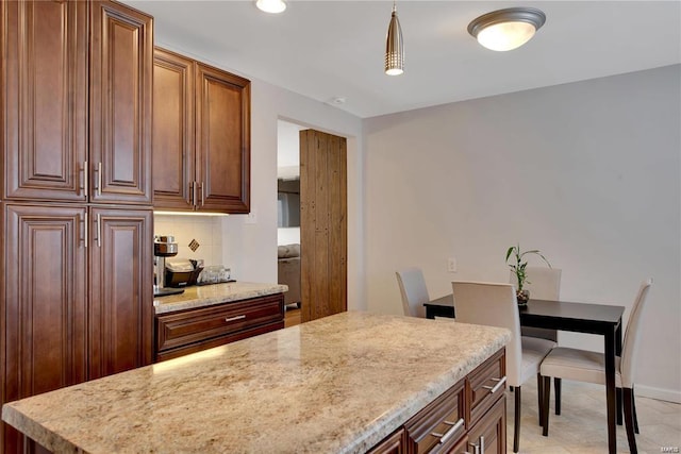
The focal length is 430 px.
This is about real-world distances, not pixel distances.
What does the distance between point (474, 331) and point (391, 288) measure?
2.99m

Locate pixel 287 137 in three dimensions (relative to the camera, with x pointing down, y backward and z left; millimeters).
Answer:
(-1343, -6410, 792)

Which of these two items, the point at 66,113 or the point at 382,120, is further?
the point at 382,120

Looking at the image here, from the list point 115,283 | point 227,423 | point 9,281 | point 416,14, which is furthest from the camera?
point 416,14

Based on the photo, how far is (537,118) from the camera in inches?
146

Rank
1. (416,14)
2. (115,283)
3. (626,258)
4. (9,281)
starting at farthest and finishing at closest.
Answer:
(626,258)
(416,14)
(115,283)
(9,281)

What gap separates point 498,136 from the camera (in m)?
3.89

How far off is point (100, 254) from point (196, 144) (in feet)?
3.12

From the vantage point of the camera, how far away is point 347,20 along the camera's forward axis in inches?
95.0

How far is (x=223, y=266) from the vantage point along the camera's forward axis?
121 inches

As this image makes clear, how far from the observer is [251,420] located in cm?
82

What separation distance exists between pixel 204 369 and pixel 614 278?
11.1 ft

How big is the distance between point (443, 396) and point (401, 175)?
3450 millimetres

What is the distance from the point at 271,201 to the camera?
3.46m

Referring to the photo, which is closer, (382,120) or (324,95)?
(324,95)

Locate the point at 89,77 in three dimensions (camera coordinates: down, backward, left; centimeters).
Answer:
(-66, -187, 110)

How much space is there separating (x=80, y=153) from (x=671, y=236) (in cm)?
383

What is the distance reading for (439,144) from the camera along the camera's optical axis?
4.18 m

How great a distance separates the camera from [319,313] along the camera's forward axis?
4.73 metres

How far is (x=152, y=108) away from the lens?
2.13 metres

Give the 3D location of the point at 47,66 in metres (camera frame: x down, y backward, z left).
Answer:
(-0.65, -1.73, 1.19)

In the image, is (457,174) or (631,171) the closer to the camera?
(631,171)

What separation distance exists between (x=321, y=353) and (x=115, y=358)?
3.90 feet
